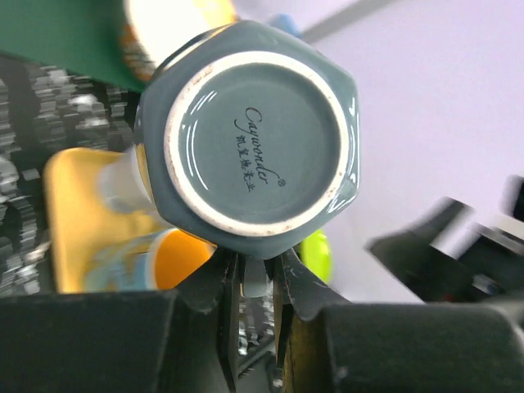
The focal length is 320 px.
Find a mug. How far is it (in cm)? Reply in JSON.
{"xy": [258, 139], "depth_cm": 8.0}
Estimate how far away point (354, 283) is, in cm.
86.2
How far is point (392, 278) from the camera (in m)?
0.814
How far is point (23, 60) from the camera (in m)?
0.331
